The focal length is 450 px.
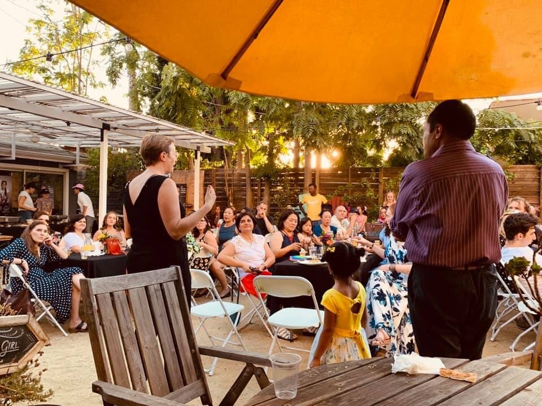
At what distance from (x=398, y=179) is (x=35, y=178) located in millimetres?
11812

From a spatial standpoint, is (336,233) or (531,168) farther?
(531,168)

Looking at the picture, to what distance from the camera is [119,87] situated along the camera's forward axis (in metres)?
18.4

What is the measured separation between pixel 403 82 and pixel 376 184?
12.2 m

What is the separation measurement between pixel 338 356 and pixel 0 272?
8743mm

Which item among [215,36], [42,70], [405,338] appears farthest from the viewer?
[42,70]

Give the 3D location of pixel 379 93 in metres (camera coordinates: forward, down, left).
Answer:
(2.30, -0.56, -0.55)

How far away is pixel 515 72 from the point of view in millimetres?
2068

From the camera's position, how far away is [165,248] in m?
2.69

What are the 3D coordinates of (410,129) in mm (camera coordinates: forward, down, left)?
(13242, -2151, -4110)

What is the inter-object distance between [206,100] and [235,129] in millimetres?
1560

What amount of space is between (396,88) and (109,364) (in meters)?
1.83

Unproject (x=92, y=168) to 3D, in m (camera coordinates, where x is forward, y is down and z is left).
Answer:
(18.36, -1.42, 7.26)

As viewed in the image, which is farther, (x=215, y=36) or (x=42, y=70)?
(x=42, y=70)

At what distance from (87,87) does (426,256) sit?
82.6 ft

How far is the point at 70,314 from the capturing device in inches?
217

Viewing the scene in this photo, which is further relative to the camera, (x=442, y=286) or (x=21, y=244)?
(x=21, y=244)

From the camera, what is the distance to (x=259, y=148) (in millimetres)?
15609

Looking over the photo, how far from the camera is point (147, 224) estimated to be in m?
2.68

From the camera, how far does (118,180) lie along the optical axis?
18500mm

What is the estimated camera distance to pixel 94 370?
408 cm

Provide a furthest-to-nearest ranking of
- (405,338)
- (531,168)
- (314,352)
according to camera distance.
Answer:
(531,168)
(405,338)
(314,352)

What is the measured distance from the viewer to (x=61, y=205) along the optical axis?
1616 centimetres
